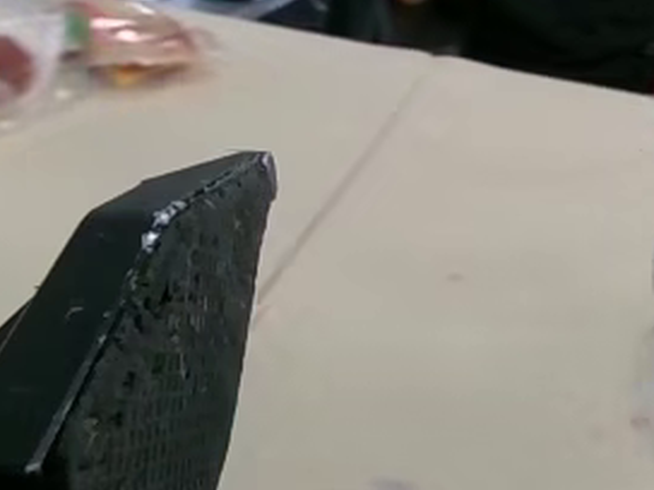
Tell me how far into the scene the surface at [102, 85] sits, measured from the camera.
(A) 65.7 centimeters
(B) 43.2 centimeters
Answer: (A)
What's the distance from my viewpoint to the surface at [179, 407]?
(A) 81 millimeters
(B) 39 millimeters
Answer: (A)
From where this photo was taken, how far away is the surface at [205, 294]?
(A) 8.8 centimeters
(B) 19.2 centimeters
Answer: (A)
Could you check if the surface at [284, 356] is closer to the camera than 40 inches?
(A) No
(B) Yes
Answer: (B)
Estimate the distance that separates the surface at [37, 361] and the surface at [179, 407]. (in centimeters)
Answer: 1.6 centimeters
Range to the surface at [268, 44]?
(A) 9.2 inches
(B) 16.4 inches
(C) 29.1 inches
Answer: (C)
